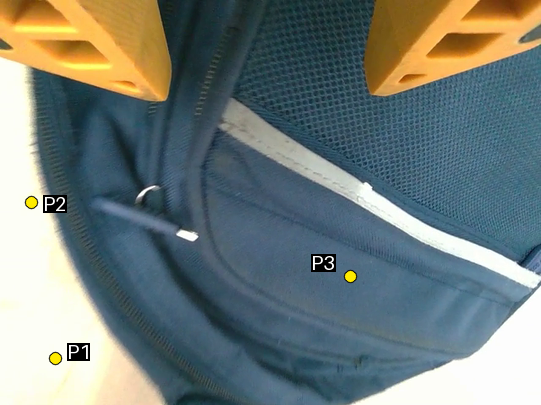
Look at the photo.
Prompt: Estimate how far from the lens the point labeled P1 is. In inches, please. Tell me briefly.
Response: 6.5 inches, roughly.

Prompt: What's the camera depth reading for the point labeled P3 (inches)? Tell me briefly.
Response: Looks like 5.5 inches.

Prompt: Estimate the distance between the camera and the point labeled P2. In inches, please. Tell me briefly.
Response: About 5.6 inches.

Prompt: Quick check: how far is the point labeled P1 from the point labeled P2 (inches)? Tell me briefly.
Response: It's about 3.2 inches.

